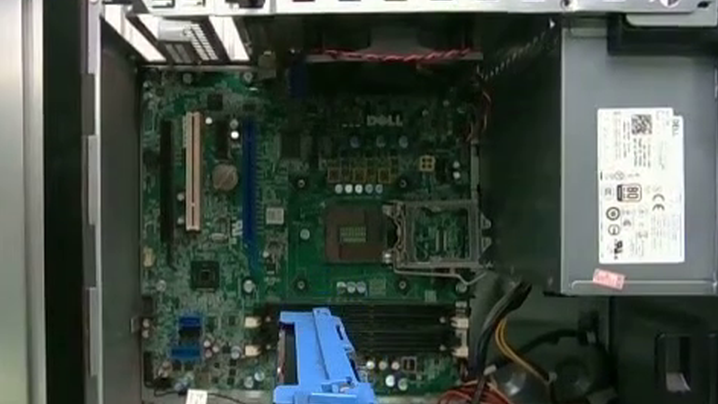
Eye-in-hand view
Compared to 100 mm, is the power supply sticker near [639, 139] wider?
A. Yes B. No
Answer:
B
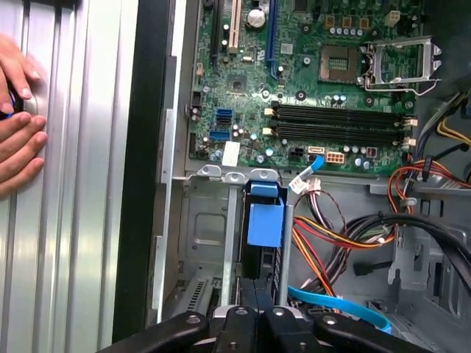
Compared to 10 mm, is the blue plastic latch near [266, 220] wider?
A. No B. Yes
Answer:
B
